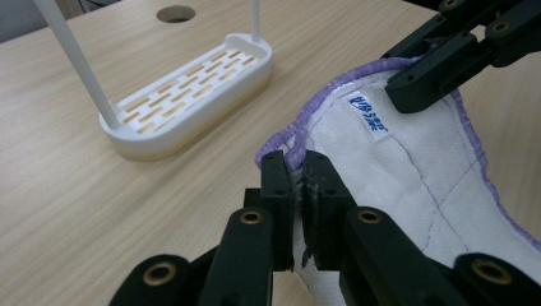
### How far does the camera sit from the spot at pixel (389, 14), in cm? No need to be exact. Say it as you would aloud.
Thirty-eight centimetres.

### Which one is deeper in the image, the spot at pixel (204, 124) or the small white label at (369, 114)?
The spot at pixel (204, 124).

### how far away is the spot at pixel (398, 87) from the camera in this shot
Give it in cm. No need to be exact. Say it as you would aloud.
Eleven centimetres.

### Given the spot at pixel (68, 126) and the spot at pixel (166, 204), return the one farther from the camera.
The spot at pixel (68, 126).

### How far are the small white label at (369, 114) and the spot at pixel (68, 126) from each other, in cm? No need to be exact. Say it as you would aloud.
Twenty-three centimetres.

